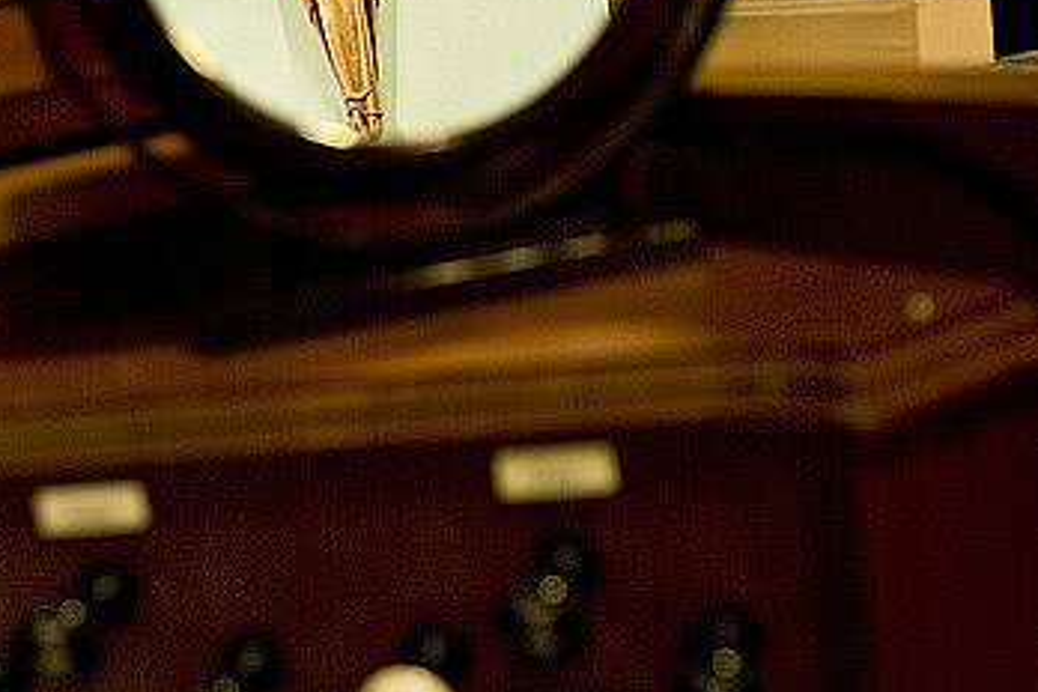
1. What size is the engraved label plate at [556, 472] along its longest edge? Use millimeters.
About 46 mm
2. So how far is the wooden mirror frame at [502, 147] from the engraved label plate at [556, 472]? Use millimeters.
About 138 mm
